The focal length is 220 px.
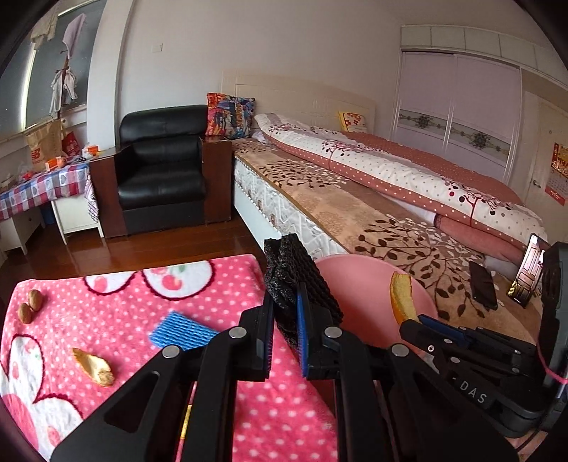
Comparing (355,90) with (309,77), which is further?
(355,90)

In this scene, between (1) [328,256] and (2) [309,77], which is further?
(2) [309,77]

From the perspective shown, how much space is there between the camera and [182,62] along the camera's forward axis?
4.106ft

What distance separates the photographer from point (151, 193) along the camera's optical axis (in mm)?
1090

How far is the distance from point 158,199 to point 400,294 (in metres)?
1.296

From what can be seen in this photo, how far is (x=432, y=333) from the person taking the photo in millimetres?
126

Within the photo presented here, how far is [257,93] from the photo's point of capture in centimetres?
158.6

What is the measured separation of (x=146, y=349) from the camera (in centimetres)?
20.3

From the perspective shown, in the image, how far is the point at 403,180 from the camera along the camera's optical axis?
591 mm

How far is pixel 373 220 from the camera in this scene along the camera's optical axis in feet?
1.791

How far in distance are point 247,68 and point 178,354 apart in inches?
82.23

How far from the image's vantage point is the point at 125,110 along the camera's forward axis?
1239 millimetres

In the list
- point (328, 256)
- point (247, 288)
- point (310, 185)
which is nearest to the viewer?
point (247, 288)

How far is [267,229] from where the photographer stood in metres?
0.968

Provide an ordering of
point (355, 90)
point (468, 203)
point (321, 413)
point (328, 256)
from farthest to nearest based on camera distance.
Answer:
point (355, 90) > point (468, 203) > point (328, 256) > point (321, 413)

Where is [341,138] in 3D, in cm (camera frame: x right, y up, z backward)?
(45.1, 76.5, -158.5)

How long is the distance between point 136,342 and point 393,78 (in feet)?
11.082

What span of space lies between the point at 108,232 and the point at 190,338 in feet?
4.444

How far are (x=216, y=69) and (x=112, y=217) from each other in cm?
142.5

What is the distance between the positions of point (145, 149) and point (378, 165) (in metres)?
1.549

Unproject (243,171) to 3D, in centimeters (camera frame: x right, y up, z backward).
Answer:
(-23.0, 35.2, -117.3)

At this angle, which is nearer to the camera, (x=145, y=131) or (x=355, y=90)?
(x=145, y=131)

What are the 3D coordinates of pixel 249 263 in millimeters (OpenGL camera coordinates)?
(-59, -49, -355)
